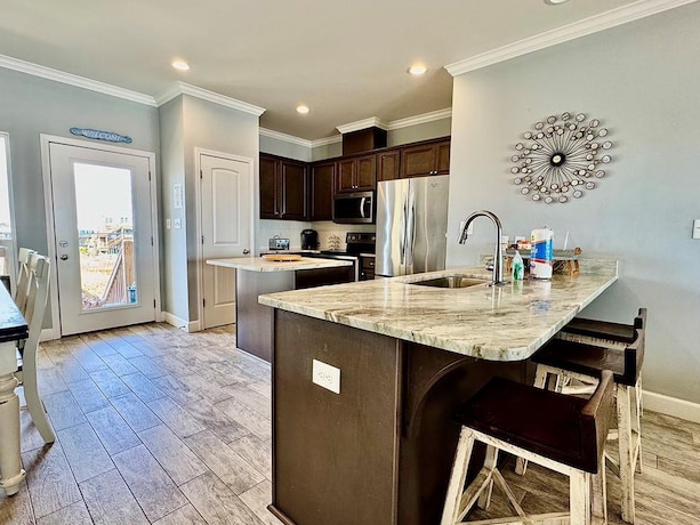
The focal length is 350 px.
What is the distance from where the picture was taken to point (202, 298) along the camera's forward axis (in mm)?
3937

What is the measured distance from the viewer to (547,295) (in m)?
1.47

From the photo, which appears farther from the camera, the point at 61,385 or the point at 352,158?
the point at 352,158

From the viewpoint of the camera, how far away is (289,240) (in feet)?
18.6

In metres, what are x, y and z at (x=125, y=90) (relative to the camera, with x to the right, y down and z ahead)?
(-2.37, -1.81, 3.74)

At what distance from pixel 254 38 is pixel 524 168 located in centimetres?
232

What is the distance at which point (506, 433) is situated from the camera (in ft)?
3.14

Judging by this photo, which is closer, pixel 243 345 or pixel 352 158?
pixel 243 345

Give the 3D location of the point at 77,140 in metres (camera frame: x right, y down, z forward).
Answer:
(-2.72, -1.21, 3.53)

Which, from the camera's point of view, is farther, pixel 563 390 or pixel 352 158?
pixel 352 158

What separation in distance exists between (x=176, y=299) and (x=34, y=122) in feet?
6.89

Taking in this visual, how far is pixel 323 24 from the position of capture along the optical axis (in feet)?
8.23

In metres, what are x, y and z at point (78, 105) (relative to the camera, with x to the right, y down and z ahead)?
(-2.71, -1.56, 3.54)

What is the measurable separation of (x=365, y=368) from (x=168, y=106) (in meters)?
4.04

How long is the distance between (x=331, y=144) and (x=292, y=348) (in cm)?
492

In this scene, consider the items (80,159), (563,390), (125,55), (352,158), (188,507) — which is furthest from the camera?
(352,158)

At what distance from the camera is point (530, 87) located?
2705 millimetres

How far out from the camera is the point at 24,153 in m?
3.26

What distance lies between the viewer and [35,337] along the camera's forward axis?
1806 mm

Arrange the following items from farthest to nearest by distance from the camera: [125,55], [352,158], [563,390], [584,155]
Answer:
[352,158] → [125,55] → [584,155] → [563,390]

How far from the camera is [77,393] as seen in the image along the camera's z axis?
2410 millimetres

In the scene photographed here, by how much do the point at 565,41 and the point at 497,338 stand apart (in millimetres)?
2741

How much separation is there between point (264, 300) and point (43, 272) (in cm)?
125
